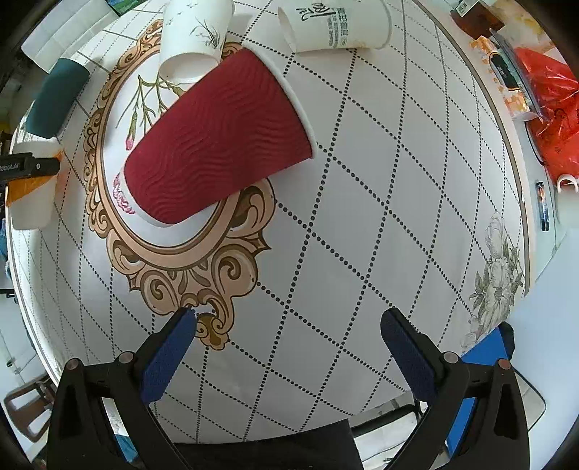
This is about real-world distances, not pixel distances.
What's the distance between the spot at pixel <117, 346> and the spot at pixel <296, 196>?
roughly 10.6 inches
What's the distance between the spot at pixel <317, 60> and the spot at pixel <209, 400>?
roughly 15.0 inches
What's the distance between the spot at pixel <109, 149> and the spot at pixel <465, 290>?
roughly 18.5 inches
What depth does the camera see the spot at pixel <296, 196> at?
roughly 7.3 inches
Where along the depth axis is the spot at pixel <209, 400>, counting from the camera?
roughly 7.6 inches
